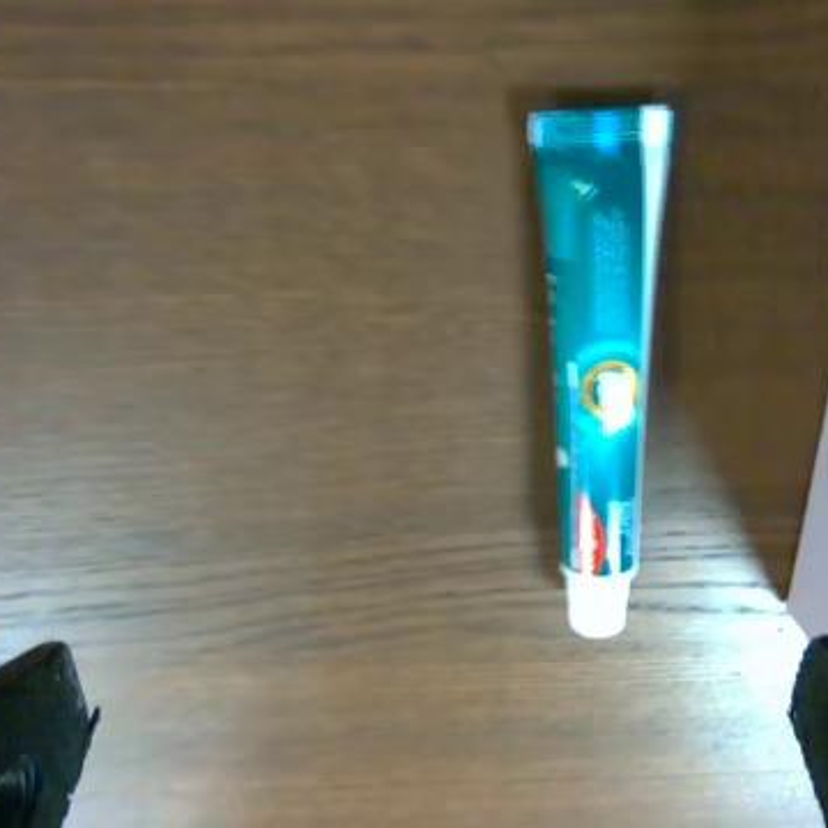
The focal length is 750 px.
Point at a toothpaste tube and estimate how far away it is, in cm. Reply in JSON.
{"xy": [601, 148], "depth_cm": 18.3}
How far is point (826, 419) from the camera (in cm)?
21.7
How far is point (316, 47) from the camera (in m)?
0.18
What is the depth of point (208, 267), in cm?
19.9
